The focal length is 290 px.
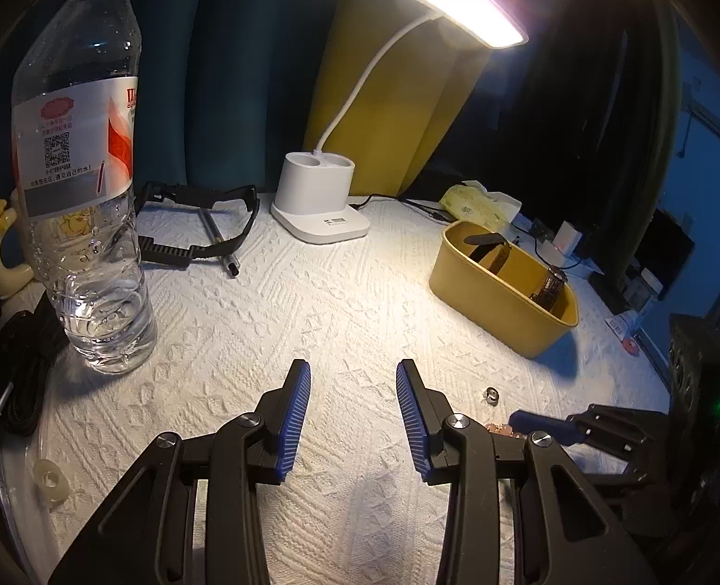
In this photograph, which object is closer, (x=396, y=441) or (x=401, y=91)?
(x=396, y=441)

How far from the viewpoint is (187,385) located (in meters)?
0.136

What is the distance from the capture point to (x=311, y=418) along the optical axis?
0.149 m

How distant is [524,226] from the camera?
589mm

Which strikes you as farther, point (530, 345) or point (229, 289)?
point (530, 345)

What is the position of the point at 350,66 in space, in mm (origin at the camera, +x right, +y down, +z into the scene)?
(-11, -281, 273)

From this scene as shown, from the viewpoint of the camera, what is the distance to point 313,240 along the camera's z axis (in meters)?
0.287

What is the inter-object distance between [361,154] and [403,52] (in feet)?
0.539

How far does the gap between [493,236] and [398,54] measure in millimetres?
260

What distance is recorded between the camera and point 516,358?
9.38 inches

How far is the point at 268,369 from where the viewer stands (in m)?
0.165

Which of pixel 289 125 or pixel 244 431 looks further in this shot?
pixel 289 125

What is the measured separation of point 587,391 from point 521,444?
10.16 inches

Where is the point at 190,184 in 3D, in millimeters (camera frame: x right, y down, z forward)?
(-219, -141, 305)

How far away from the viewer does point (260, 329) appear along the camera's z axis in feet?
0.612

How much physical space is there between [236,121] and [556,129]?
1.098 metres

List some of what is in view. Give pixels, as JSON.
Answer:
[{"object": "water bottle", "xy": [85, 187]}]

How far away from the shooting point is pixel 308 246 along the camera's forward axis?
0.284 m
